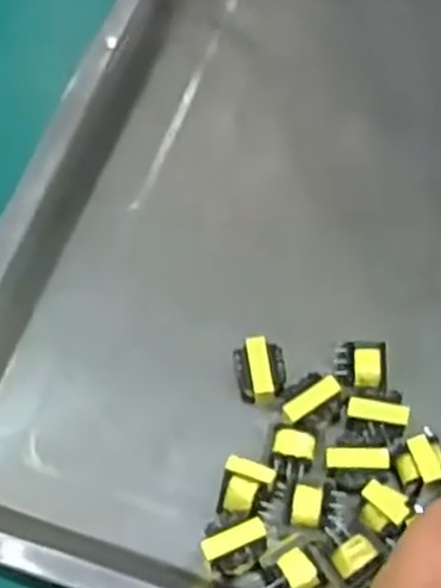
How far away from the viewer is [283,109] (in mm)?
417

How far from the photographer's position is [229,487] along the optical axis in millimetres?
310

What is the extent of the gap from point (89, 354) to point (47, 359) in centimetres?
1.8

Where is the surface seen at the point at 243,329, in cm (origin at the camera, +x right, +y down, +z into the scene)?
(1.0, 1.6, 36.4)

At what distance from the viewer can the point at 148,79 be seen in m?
0.422

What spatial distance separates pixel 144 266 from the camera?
14.93 inches

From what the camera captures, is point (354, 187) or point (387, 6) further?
point (387, 6)

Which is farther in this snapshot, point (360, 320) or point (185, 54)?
point (185, 54)

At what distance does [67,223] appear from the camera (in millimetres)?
381

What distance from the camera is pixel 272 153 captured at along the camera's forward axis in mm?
404

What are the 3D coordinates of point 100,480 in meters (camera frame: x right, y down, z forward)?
(-0.050, 0.078, 0.343)

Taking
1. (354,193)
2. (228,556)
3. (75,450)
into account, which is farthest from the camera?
(354,193)

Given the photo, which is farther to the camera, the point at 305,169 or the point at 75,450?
the point at 305,169

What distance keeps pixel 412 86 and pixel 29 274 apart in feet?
0.686

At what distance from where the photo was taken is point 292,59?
1.409 ft

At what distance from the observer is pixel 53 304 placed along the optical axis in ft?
1.207

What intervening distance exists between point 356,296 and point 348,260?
1.8 cm

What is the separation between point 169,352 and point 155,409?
26 mm

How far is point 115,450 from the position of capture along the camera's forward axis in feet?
1.144

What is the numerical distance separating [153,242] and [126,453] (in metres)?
0.097

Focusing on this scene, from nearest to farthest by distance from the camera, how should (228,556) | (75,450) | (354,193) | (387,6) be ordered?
1. (228,556)
2. (75,450)
3. (354,193)
4. (387,6)

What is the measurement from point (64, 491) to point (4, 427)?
0.120ft

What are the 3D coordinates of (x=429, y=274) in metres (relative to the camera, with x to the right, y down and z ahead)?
(0.093, -0.008, 0.368)
